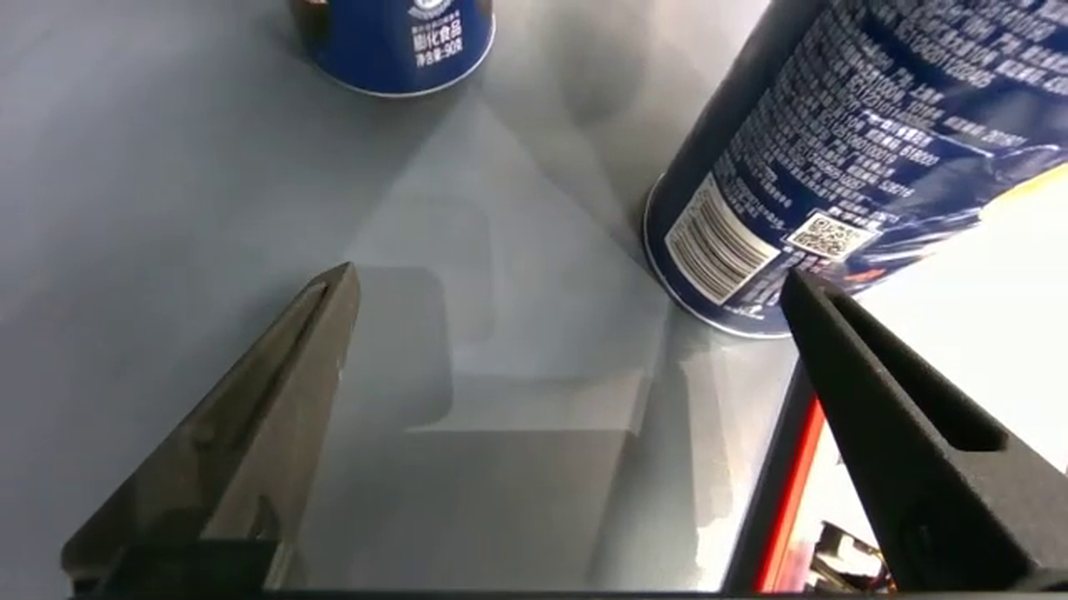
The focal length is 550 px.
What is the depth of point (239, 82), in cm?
17.9
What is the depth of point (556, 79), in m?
0.19
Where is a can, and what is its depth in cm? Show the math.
Pixel: (394, 47)
Edge pixels: (307, 49), (488, 49)
Size in pixels = 488 - 307 = 181 px
Physical size: about 5.8 cm
Depth = focal length * physical size / size in pixels = 550 * 5.8 / 181 = 17.6 cm
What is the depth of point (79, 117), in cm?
17.1
